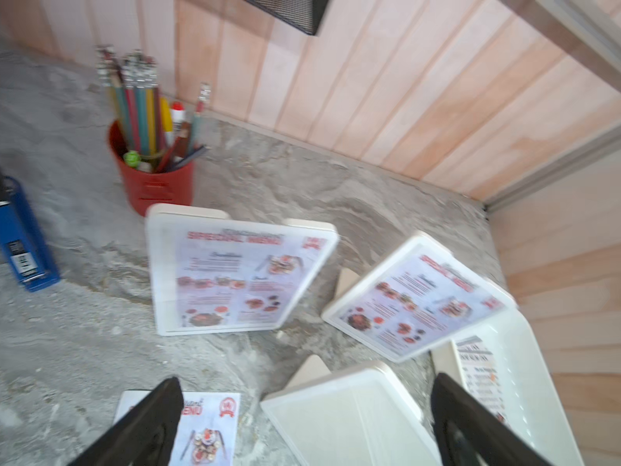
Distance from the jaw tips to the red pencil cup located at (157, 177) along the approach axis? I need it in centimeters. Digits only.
24.0
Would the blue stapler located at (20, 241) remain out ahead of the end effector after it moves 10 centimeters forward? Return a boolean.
True
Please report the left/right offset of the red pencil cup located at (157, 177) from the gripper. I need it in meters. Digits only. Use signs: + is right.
-0.172
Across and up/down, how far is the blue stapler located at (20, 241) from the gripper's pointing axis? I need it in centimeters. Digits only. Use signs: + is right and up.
[-31.5, -4.5]
